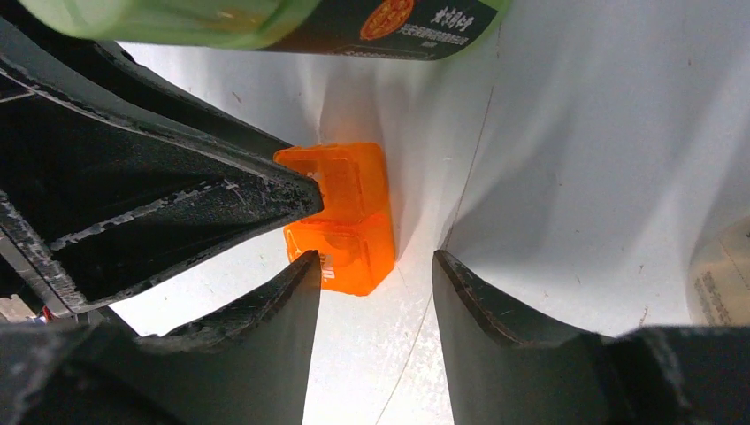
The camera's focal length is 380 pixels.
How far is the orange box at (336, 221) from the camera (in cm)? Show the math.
Actual span ≈ 5.7 cm
Edges: (328, 145), (344, 292)
Span in pixels = sqrt((344 - 328)^2 + (292 - 145)^2) = 148 px
Distance = focal length * actual span / span in pixels = 380 * 5.7 / 148 = 14.6 cm
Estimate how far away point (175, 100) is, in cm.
14.1
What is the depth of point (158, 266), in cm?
12.5
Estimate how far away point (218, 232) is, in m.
0.132
